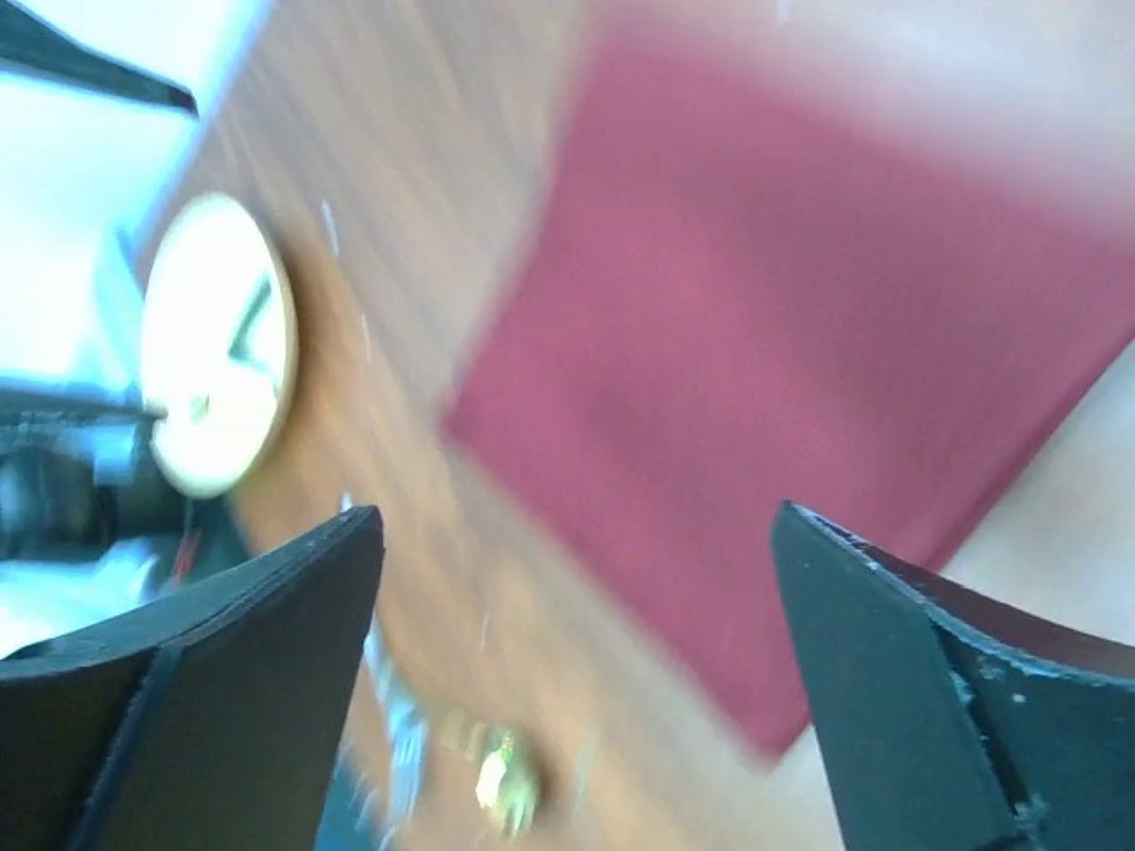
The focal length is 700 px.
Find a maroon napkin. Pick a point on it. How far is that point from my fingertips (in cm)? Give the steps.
Where the fingertips would meet: pixel (575, 520), depth ≈ 14.9 cm
Maroon napkin: pixel (767, 309), depth ≈ 28.2 cm
Ahead = object depth - fingertip depth = 28.2 - 14.9 = 13.3 cm
Right of the fingertips ≈ 7.6 cm
Down from the fingertips ≈ -6.9 cm
Total distance = sqrt(ahead^2 + right^2 + down^2) = sqrt(13.3^2 + 7.6^2 + (-6.9)^2) = 16.8 cm
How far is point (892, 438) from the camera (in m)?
0.255
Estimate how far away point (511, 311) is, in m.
0.364
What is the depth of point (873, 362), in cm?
25.8
